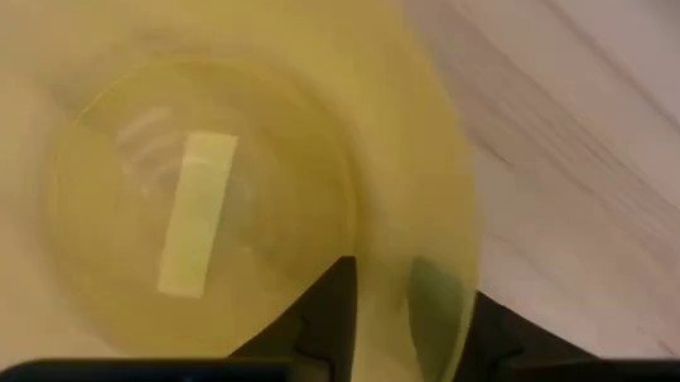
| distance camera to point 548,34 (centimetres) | 11 |
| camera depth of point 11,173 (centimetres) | 11 |
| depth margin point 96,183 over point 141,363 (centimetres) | 7 |
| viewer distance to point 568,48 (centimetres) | 11 |
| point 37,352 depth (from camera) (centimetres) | 12 |
